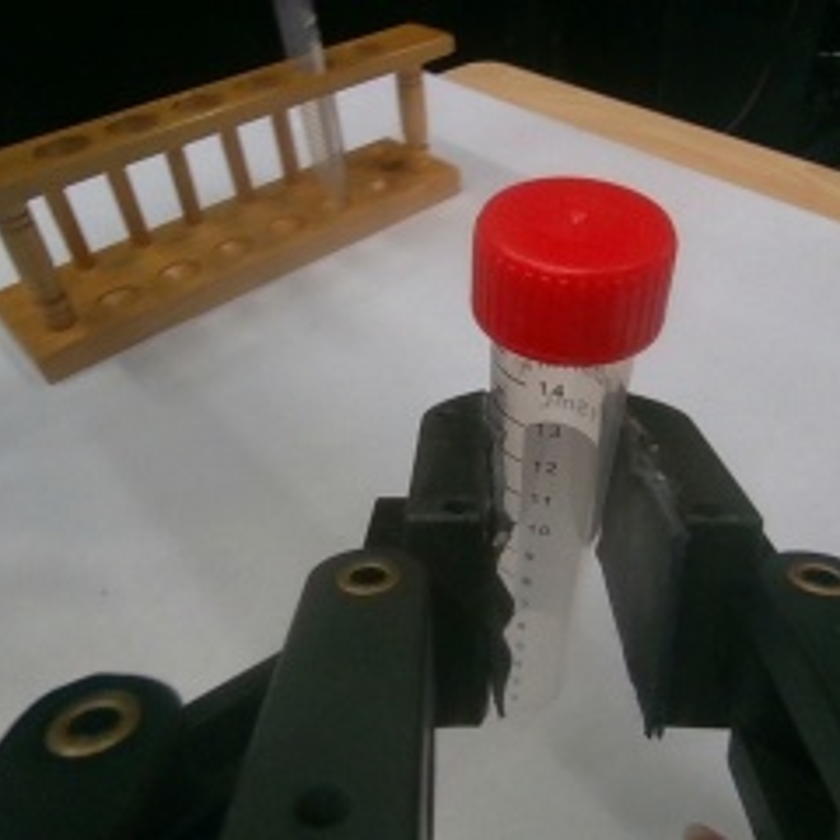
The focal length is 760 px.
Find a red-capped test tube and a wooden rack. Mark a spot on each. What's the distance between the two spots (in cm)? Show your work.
Red-capped test tube: at (575, 236), depth ~ 6.4 cm
Wooden rack: at (85, 306), depth ~ 34.3 cm
Gap in the image plane ~ 18.8 cm
Depth gap = 34.3 - 6.4 = 27.9 cm
Distance = sqrt(gap in the image plane**2 + depth gap**2) = sqrt(18.8**2 + 27.9**2) = 33.6 cm
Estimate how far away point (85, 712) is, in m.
0.054
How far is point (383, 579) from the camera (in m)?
0.067
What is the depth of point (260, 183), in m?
0.457
